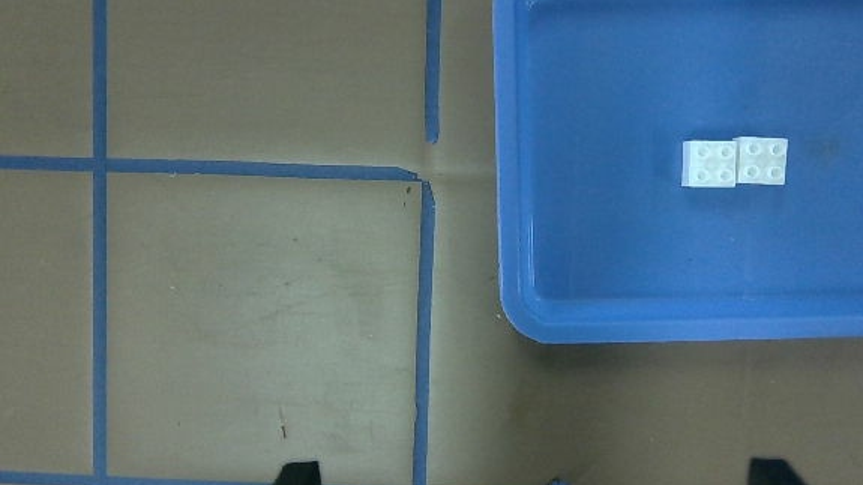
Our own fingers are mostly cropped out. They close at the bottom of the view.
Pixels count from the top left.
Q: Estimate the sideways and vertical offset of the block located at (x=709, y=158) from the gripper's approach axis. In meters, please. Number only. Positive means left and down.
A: [-0.142, -0.064]
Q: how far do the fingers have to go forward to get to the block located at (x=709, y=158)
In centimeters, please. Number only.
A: 32.6
